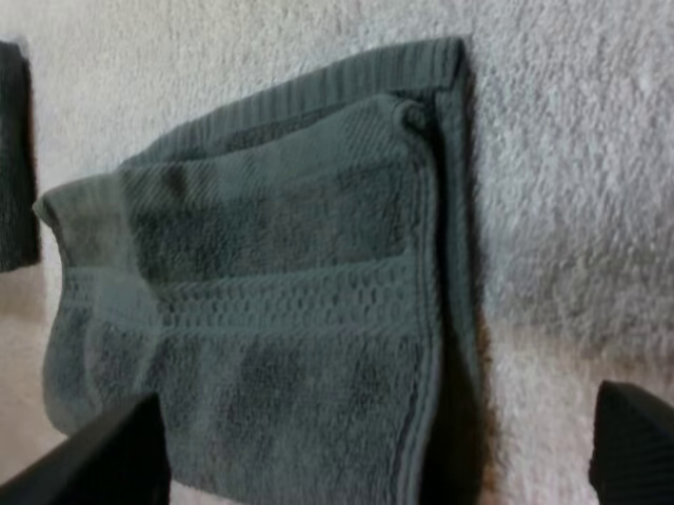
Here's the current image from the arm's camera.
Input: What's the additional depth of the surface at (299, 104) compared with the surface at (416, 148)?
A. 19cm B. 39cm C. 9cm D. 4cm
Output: D
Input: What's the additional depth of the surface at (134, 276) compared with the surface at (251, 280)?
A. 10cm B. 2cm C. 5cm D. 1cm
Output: C
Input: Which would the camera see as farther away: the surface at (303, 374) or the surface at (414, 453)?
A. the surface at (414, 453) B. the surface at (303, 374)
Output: B
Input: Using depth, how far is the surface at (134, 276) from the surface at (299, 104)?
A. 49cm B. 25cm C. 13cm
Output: C
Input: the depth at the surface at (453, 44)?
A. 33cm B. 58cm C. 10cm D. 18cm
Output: D
